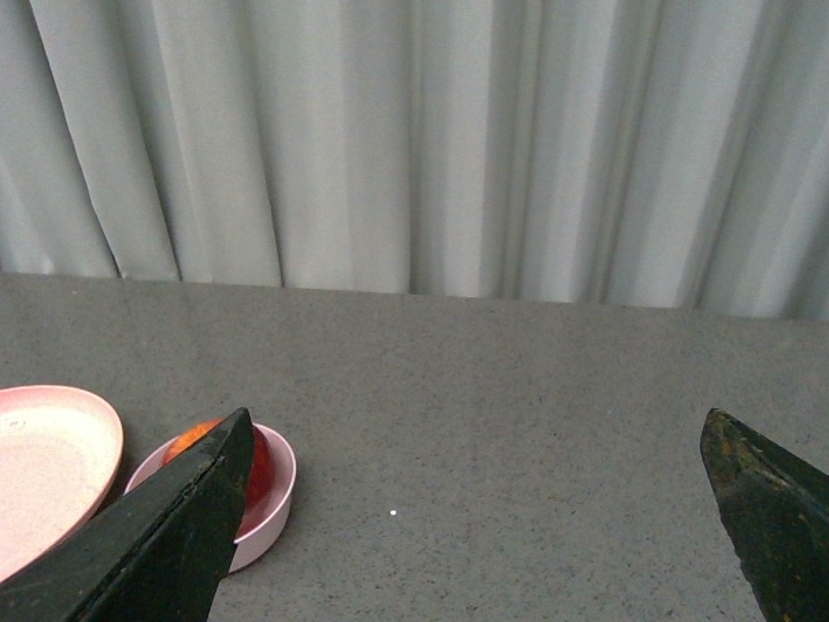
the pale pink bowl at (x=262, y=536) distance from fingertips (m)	0.33
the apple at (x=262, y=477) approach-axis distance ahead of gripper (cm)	21
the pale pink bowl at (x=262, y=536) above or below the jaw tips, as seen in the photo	below
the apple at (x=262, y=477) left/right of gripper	left
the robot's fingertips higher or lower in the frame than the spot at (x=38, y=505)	higher
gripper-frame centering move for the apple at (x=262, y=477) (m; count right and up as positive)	-0.13, -0.25
